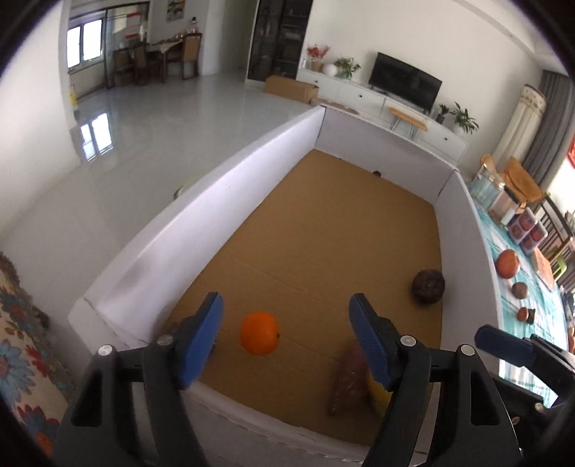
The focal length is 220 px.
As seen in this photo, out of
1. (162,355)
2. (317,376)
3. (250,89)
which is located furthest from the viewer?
(250,89)

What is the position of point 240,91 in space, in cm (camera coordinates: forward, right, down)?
(244.2, -58.5, -193.7)

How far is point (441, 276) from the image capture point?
8.76 inches

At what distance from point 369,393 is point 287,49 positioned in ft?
10.822

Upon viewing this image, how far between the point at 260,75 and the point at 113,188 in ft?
8.411

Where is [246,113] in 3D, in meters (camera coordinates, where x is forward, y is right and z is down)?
(1.958, -0.381, -1.247)

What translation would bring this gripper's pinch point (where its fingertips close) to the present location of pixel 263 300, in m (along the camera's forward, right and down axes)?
(0.075, -0.020, 0.025)

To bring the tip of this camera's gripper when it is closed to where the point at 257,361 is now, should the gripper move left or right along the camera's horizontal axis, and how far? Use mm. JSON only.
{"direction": "left", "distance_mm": 23}

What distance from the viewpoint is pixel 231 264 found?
224 millimetres

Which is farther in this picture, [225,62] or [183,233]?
[225,62]

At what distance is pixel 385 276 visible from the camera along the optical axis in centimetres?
24.9

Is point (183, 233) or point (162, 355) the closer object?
point (162, 355)

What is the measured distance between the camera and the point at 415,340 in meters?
0.070

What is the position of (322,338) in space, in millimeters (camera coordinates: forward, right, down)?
(190, 35, 94)

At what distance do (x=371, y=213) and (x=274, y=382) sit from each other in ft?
0.881

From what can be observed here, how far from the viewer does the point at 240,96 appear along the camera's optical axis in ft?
7.534

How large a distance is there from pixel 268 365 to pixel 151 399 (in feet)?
0.462

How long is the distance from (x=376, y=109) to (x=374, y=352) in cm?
287.1

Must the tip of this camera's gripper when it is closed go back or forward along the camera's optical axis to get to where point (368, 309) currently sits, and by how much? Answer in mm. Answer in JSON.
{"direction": "back", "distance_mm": 38}

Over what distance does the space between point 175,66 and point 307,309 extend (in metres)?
4.284

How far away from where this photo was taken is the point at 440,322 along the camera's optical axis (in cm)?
21.6

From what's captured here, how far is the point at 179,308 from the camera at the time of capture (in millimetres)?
183

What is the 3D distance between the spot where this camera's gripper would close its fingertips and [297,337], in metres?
0.080

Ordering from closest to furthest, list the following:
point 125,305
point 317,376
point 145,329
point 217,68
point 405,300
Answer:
point 125,305, point 145,329, point 317,376, point 405,300, point 217,68

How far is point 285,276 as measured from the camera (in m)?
0.227

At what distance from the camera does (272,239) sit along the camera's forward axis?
255 mm

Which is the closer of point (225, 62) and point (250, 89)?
point (250, 89)
